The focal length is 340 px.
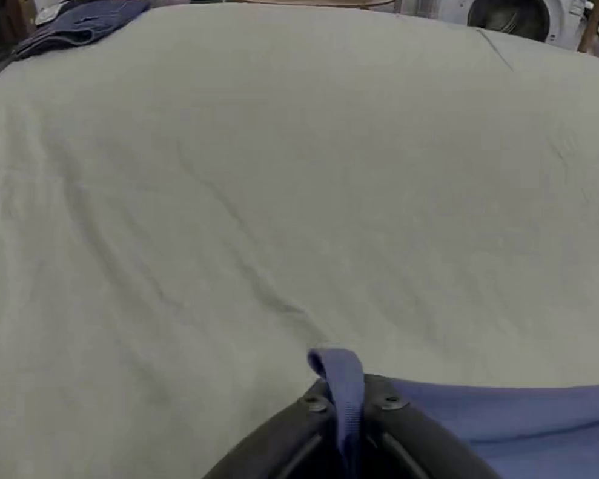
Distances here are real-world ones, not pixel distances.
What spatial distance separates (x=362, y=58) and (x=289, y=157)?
9.70 inches

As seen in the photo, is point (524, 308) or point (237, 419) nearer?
point (237, 419)

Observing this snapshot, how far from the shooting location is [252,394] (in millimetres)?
171

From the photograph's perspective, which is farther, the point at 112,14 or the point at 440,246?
the point at 112,14

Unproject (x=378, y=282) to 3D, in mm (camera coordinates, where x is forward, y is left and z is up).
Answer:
(213, -50, -27)

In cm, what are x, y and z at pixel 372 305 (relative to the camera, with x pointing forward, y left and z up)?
(20.3, -4.4, -4.0)

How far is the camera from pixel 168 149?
0.295 metres

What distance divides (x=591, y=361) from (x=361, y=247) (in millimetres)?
183

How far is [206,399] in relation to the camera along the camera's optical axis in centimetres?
16.9

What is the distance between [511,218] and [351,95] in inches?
8.50

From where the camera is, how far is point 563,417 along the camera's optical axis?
0.121m

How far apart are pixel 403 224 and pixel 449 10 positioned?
1.187 metres

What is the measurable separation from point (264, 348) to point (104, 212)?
16.8 cm

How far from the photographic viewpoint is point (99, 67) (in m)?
0.428

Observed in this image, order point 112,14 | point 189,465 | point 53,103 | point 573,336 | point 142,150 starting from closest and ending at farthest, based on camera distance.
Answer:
point 189,465 → point 573,336 → point 142,150 → point 53,103 → point 112,14

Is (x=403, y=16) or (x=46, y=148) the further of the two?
(x=403, y=16)

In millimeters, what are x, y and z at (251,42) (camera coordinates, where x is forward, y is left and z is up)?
(462, 79, 293)

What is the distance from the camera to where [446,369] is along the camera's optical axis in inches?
6.94

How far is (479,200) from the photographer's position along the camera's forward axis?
25.7 cm

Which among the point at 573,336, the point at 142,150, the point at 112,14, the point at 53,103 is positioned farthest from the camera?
the point at 112,14

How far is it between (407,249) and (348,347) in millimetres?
83

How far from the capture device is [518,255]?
0.727 feet

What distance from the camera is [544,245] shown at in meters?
0.226
